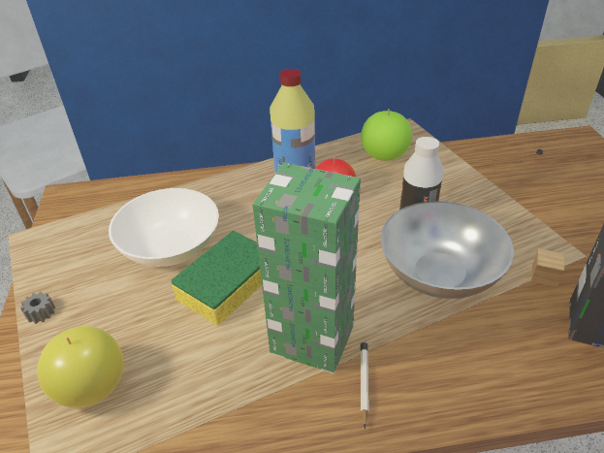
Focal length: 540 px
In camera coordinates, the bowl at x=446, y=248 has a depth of 73.1 cm.
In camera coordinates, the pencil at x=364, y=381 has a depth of 57.7 cm.
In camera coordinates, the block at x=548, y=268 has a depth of 66.5 cm.
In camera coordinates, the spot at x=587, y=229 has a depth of 76.1 cm.
